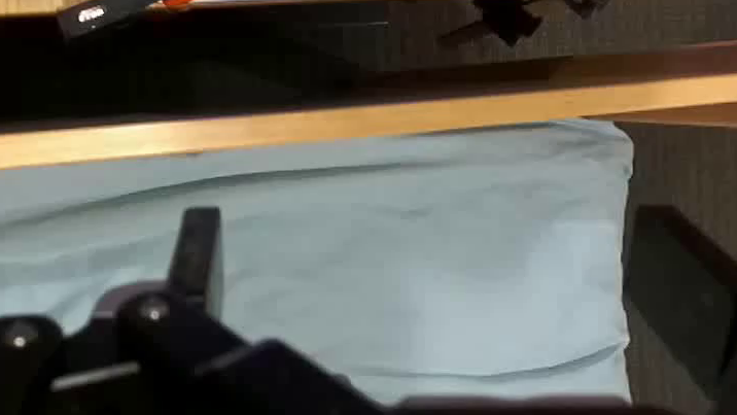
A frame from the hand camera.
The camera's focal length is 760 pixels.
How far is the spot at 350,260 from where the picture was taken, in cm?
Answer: 62.8 centimetres
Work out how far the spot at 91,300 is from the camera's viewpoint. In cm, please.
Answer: 56.4 centimetres
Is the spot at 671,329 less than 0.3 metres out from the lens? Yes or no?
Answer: yes
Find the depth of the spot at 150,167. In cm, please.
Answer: 56.3 centimetres
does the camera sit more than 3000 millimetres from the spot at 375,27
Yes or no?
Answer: no
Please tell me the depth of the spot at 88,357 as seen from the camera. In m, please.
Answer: 0.110 metres
